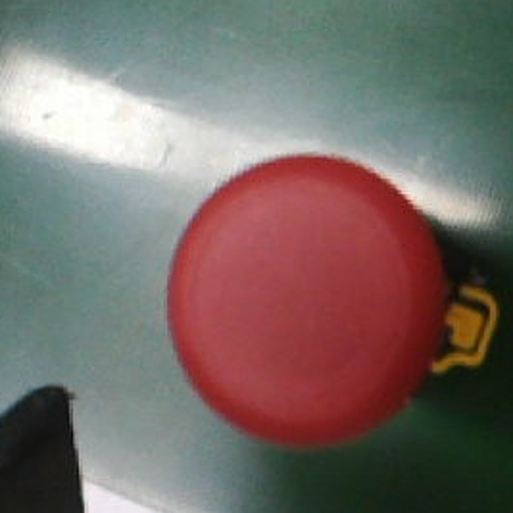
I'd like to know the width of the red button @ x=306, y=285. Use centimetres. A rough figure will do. 4 centimetres
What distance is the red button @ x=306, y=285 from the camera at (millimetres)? 121 millimetres
